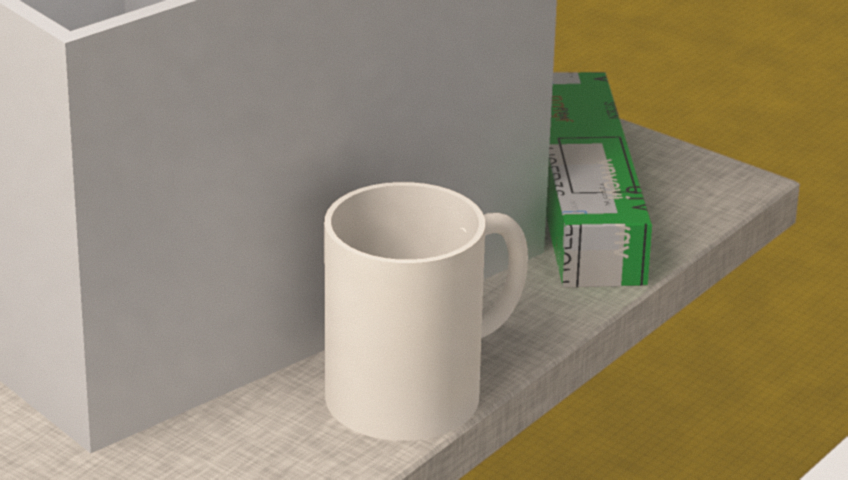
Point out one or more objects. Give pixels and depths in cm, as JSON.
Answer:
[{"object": "mug", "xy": [410, 307], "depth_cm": 115.9}]

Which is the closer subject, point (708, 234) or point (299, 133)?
point (299, 133)

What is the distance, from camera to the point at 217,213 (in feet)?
3.859

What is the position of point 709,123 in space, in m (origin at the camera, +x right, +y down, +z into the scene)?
(0.345, -0.141, 2.959)

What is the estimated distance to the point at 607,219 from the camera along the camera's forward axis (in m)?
1.310

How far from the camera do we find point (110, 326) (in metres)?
1.160

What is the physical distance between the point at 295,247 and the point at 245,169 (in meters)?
0.062

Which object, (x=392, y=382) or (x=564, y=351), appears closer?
(x=392, y=382)

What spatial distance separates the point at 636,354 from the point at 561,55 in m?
0.691

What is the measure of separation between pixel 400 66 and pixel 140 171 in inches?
6.19

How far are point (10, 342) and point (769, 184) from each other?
46.6 centimetres

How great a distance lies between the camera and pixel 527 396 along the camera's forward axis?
1249 millimetres

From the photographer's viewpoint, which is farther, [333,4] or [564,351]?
[564,351]

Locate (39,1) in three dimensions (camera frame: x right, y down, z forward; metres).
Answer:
(-0.243, -0.151, 1.552)

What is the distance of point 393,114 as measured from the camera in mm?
1230

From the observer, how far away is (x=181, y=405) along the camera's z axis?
3.980 ft

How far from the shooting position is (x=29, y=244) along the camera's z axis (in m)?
1.163

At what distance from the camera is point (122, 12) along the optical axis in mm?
1600
